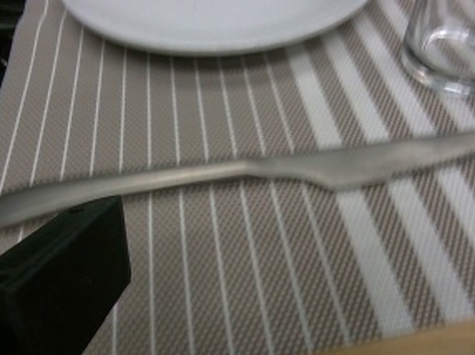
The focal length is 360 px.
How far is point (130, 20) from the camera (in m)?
0.200
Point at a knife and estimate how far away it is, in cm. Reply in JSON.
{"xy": [342, 170], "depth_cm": 15.2}
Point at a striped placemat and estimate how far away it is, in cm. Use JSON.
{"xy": [289, 269], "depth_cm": 13.3}
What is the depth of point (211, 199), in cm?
14.9
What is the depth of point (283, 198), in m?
0.149
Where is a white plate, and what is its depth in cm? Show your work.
Position in the image: (173, 27)
Edges: (88, 27), (332, 27)
Apparent span = 332 − 88 = 244 px
Physical span ≈ 12.8 cm
Depth = focal length × physical span ÷ apparent span = 360 × 12.8 ÷ 244 = 18.9 cm
